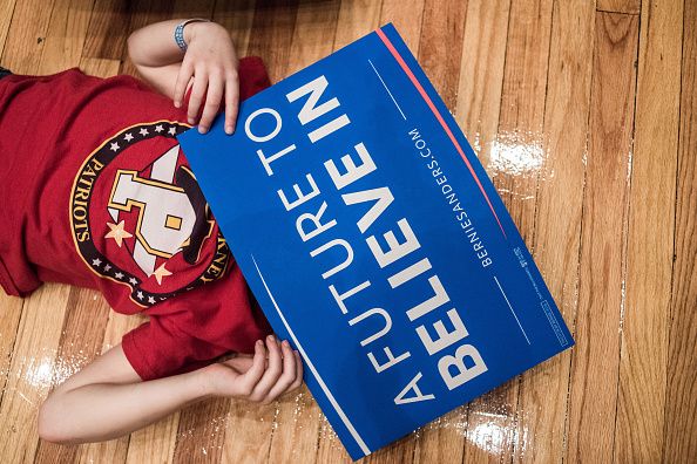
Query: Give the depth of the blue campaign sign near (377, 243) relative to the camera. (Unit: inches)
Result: 45.2 in
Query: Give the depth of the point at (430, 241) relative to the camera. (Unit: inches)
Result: 45.1 in
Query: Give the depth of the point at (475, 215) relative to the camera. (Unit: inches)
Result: 44.8 in
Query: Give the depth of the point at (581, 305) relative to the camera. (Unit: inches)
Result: 52.2 in
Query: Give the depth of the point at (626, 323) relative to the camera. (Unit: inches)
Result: 52.0 in
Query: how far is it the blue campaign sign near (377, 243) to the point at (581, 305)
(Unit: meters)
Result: 0.360 m
